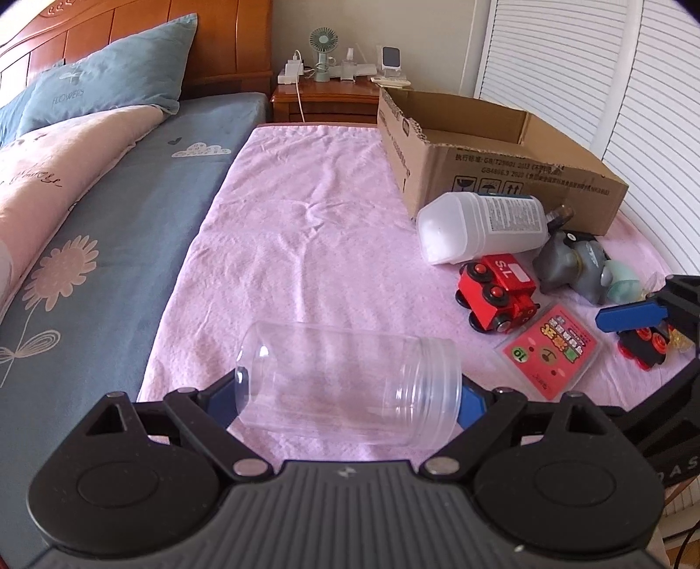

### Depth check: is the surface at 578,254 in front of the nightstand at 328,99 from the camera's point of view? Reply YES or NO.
YES

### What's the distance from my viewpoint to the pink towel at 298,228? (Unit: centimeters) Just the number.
26.1

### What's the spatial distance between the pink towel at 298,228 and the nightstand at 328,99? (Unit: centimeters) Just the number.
75.6

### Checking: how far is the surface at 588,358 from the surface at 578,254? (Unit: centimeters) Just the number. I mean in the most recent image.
8.5

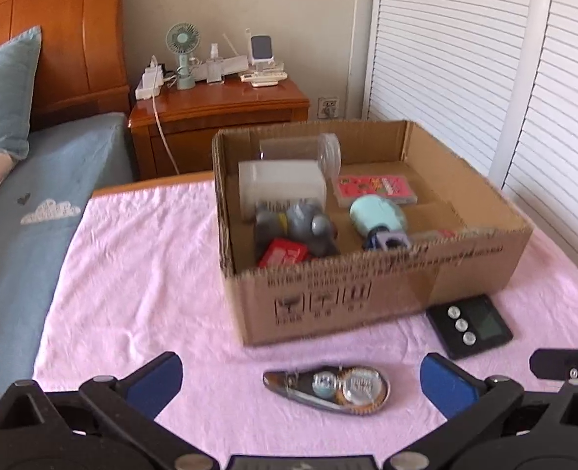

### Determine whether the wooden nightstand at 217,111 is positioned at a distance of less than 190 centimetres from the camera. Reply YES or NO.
YES

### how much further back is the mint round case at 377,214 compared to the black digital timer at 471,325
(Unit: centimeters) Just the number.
6.3

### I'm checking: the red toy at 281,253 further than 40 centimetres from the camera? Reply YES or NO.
NO

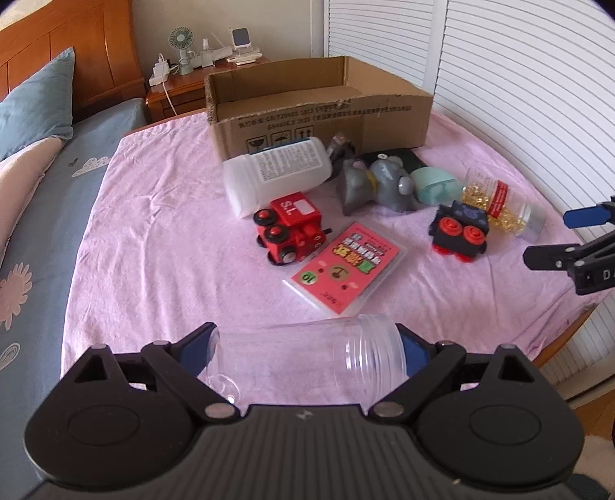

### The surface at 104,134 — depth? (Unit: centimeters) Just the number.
63.7

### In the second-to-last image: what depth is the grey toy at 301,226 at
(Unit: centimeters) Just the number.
29.5

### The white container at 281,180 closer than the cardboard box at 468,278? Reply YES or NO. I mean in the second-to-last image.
NO

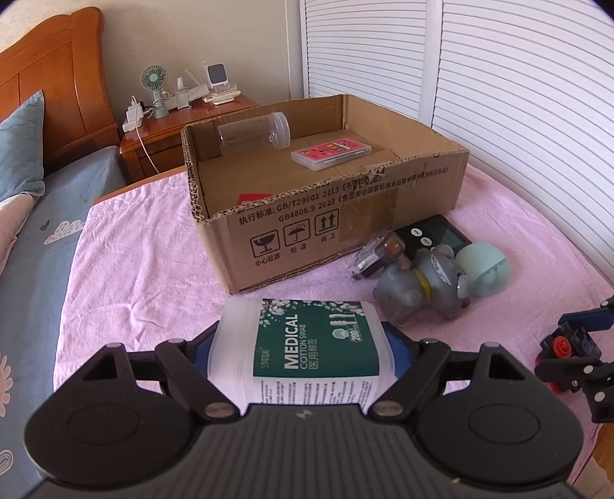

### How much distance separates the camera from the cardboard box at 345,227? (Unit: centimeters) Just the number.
22.1

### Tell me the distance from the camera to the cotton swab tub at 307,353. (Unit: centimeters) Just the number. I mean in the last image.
11.0

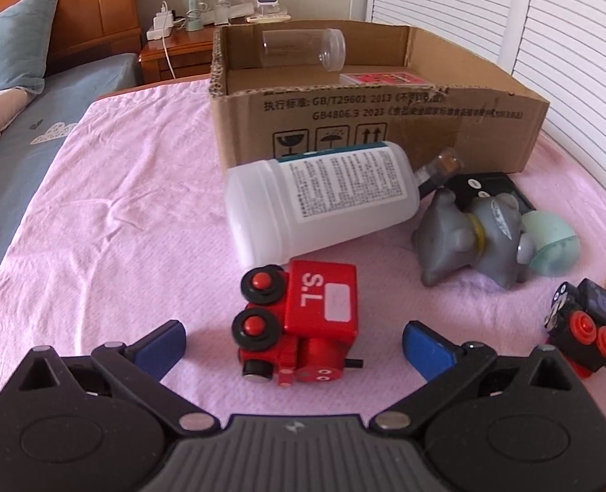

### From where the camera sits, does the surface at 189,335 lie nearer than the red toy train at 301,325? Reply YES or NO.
NO

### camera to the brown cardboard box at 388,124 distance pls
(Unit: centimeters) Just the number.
18.2

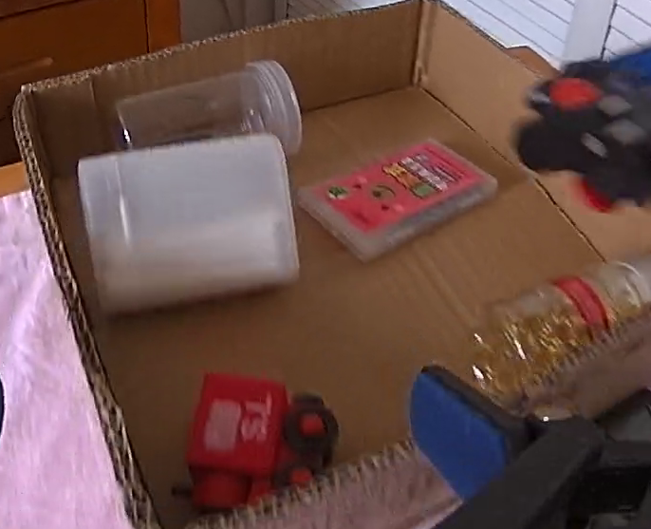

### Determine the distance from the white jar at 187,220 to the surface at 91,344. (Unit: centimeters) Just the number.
8.2

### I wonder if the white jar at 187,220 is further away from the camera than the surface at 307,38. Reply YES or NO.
NO

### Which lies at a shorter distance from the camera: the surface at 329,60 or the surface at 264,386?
surface at 264,386

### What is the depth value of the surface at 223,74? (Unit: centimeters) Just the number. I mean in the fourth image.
84.5

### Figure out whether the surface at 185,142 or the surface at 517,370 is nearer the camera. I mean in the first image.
surface at 517,370

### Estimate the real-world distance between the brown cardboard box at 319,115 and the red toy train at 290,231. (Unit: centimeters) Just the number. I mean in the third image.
12.8

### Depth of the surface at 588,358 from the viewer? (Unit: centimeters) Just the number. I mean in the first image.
17.7

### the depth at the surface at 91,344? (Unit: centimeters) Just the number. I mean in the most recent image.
22.1

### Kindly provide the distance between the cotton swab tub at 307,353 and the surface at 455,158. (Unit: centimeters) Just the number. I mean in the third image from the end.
22.1

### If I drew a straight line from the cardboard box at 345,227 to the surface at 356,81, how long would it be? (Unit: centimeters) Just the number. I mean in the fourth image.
87.4

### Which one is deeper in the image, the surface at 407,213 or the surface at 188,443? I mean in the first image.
surface at 407,213

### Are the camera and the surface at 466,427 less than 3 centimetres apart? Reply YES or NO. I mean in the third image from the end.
NO

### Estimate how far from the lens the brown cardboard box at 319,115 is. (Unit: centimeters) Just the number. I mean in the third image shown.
25.4

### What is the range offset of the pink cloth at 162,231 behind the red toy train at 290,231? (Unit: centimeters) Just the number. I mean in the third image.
4.3

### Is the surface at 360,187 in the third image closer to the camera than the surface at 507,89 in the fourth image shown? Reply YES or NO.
YES

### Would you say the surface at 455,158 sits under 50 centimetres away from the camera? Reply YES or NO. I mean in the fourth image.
YES

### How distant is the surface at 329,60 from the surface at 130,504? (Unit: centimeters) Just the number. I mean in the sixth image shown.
29.4

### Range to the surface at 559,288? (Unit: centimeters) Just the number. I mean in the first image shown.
23.2

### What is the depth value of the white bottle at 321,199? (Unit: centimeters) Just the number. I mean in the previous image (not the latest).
13.0

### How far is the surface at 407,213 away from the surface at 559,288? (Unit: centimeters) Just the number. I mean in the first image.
15.1

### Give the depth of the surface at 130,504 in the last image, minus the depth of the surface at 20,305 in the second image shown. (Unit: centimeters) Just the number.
-21.8

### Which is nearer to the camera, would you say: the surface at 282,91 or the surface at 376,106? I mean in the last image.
surface at 282,91

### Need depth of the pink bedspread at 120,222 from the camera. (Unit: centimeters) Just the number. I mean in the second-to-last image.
19.8

